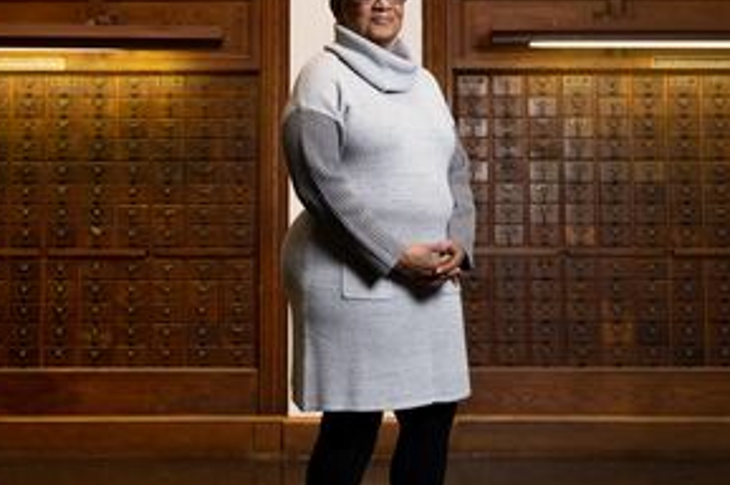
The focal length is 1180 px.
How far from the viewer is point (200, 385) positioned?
22.0 feet

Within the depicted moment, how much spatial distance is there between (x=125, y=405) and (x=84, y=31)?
212 centimetres

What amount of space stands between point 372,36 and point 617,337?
13.4ft

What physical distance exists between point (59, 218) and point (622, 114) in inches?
131

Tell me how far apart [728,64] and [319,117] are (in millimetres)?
4510

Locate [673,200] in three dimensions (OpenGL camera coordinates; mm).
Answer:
(1789, 244, -6829)

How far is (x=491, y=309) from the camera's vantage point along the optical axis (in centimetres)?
681

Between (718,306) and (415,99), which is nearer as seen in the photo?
(415,99)

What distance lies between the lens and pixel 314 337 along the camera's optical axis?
3.05m

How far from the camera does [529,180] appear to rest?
6.85 metres

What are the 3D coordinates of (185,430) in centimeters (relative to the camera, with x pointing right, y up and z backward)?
(-99, -104, -658)

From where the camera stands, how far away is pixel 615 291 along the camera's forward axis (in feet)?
22.4

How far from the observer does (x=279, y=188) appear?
6688 millimetres

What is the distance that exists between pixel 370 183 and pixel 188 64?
3.98m

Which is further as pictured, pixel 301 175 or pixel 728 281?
pixel 728 281

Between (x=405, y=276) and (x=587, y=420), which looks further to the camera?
(x=587, y=420)

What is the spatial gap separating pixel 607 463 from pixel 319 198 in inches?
152

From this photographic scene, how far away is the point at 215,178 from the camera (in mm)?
6800

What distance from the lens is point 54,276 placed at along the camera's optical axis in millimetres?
6779

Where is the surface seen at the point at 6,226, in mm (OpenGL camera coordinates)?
(-2069, 97, -6779)

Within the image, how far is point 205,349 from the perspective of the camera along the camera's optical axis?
6758mm
